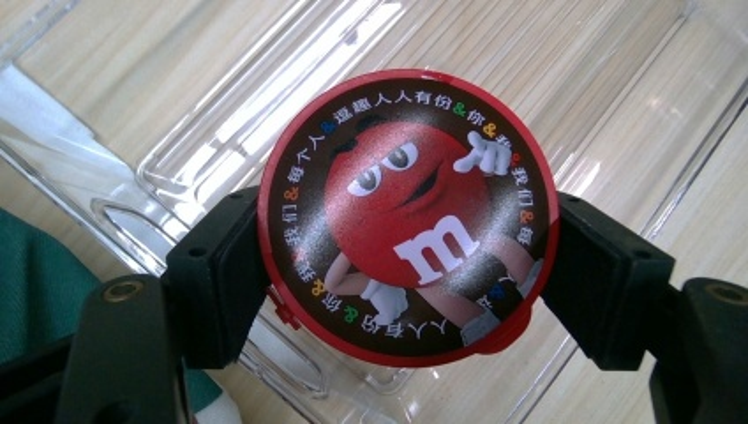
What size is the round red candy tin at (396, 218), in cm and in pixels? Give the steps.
True size ≈ 6.7 cm
Edge pixels: (260, 218), (556, 218)
Size in pixels = 556 - 260 = 296 px
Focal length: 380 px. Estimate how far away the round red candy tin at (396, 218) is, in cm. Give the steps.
Distance = focal length * true size / size in pixels = 380 * 6.7 / 296 = 8.6 cm
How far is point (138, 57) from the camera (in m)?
0.180
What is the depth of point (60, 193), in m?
0.169
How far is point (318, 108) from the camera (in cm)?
8.7
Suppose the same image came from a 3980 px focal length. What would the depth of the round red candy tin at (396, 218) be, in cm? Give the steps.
Distance = focal length * true size / size in pixels = 3980 * 6.7 / 296 = 90.1 cm
